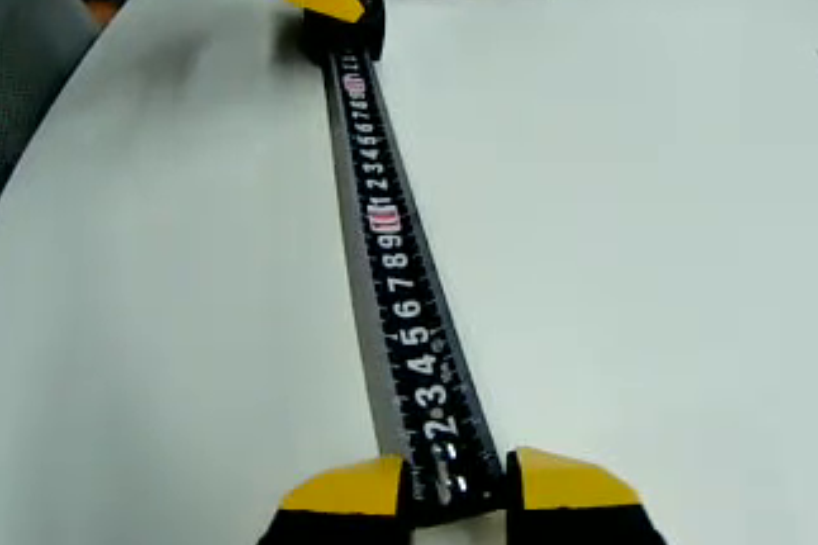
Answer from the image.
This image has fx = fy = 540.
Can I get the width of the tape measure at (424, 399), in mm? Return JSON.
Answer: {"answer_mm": 28}
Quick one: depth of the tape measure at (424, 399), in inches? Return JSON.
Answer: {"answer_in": 5.4}
